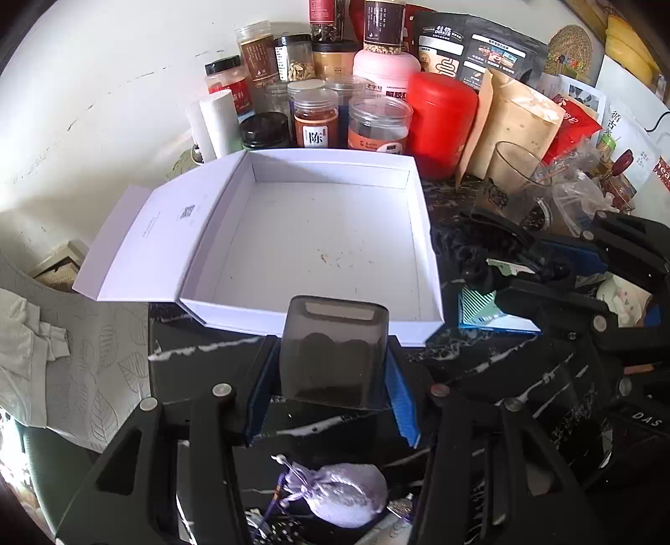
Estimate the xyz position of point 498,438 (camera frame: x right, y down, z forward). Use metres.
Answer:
(0.052, 0.052, 0.054)

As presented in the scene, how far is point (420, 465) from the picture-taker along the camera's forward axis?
0.572ft

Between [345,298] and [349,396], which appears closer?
[349,396]

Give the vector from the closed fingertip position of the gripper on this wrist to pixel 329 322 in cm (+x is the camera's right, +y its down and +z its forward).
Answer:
(-0.1, -1.4, -2.9)

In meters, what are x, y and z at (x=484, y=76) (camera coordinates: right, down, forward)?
(0.196, -0.247, 0.214)

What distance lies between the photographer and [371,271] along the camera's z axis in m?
0.277

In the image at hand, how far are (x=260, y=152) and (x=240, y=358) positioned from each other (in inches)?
10.31

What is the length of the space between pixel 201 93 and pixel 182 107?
0.157 feet

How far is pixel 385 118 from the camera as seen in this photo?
271 mm

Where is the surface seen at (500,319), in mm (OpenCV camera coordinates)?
(168, 49, 212)

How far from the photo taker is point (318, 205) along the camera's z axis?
0.332 meters

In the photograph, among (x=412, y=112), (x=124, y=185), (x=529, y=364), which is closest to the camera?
(x=529, y=364)

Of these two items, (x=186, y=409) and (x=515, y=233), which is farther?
(x=515, y=233)

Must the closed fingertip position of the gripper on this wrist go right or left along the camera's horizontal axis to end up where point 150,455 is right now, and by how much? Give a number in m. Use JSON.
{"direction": "left", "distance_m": 0.047}

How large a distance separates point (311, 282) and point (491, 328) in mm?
202

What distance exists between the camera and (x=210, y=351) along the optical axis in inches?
9.20

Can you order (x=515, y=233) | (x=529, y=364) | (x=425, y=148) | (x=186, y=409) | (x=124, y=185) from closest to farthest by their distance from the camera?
(x=186, y=409), (x=515, y=233), (x=529, y=364), (x=425, y=148), (x=124, y=185)

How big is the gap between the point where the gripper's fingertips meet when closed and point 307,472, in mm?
129

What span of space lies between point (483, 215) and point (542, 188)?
0.769ft

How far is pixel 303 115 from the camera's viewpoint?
29.3 cm

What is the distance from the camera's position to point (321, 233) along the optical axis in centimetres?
30.6

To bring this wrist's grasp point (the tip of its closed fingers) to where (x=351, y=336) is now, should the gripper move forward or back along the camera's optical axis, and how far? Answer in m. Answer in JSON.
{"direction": "back", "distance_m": 0.031}

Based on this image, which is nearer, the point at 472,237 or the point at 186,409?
the point at 186,409

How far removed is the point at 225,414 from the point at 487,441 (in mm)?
83

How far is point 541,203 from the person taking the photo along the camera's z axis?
22.7 centimetres

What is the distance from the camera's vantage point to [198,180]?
0.307 m

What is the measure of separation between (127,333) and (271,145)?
0.609 m
